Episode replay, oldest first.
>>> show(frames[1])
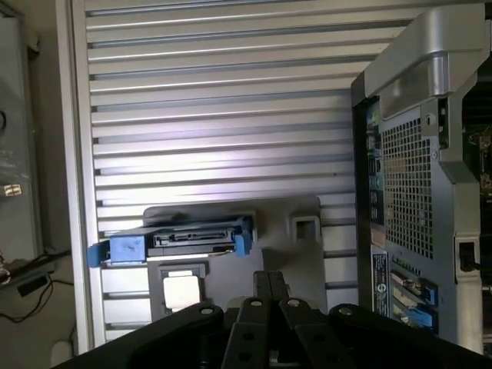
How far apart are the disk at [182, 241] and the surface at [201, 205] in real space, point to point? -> 15.3 cm
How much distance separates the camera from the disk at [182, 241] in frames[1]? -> 22.1 cm
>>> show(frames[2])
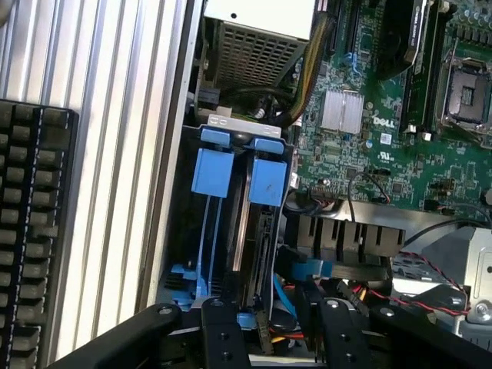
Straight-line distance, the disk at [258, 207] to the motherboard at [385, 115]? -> 23.6 cm
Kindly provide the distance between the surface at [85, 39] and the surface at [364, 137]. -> 31.9 cm
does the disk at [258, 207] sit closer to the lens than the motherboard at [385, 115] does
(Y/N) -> Y
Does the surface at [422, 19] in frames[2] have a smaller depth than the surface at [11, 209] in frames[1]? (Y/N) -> Y
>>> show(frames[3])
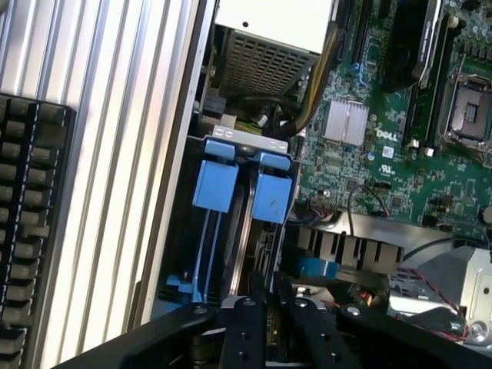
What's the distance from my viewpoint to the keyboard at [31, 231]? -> 27.9 cm
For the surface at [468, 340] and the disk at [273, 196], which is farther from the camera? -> the surface at [468, 340]
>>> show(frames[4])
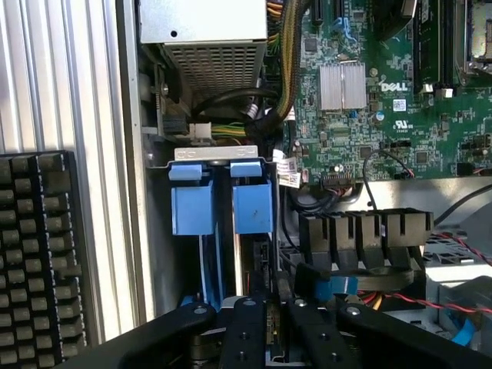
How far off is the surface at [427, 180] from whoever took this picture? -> 31.8 cm
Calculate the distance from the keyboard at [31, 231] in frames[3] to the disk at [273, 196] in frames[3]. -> 24.1 cm
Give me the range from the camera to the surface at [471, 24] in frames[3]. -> 35.4 cm
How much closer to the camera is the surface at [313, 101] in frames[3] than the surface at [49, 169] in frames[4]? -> 4.1 cm
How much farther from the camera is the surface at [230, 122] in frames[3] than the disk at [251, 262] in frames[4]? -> 5.2 cm
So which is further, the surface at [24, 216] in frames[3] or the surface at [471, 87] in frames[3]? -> the surface at [471, 87] in frames[3]
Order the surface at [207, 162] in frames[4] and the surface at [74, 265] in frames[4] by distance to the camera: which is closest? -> the surface at [207, 162] in frames[4]
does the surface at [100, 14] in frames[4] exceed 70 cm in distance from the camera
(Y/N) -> N
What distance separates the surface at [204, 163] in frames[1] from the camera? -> 37.5 cm
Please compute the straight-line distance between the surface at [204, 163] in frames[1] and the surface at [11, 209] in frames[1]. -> 108.4 cm
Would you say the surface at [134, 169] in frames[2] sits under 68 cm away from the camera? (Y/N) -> Y
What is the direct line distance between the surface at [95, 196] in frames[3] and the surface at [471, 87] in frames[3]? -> 44.5 cm
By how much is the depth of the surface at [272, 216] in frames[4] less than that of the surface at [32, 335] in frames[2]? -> 12.0 cm
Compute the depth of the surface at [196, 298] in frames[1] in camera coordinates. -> 35.8 cm
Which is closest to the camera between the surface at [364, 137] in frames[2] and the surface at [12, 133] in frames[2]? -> the surface at [12, 133] in frames[2]
